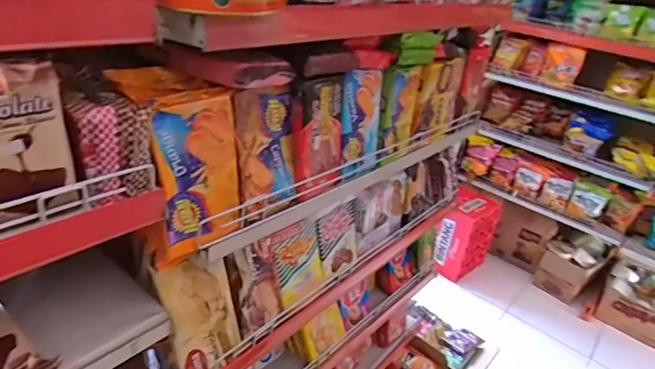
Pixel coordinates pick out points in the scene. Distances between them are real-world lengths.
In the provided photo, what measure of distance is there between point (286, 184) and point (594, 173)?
184.4 centimetres

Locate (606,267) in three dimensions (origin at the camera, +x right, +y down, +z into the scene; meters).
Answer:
(1.369, 0.404, 2.172)

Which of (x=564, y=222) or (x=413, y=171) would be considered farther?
(x=564, y=222)

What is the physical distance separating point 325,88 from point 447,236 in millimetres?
1719

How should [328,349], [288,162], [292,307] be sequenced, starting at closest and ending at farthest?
[288,162] < [292,307] < [328,349]

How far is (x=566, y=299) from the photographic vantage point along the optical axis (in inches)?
86.86

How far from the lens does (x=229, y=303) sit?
68.6 cm

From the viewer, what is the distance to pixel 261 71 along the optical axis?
22.23 inches

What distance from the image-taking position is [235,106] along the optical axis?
564 mm

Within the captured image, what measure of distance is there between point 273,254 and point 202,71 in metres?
0.330

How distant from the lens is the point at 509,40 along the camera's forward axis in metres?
2.057

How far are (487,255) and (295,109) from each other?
1962 millimetres

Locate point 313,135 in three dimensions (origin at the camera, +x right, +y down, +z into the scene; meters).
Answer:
(-0.021, -0.075, 0.672)

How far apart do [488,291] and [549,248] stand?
37.3cm

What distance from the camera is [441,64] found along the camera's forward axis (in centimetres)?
85.9

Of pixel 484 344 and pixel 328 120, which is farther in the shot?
pixel 484 344

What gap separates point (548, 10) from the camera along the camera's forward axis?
1.863 m

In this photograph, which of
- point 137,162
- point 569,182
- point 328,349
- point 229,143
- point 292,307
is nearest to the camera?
point 137,162

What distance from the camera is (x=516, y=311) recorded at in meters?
2.104

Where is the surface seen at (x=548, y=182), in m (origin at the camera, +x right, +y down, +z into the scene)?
(1.063, -0.012, 2.135)

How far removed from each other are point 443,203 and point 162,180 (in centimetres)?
88.2

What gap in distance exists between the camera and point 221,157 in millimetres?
564

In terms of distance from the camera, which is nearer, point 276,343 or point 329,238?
point 329,238
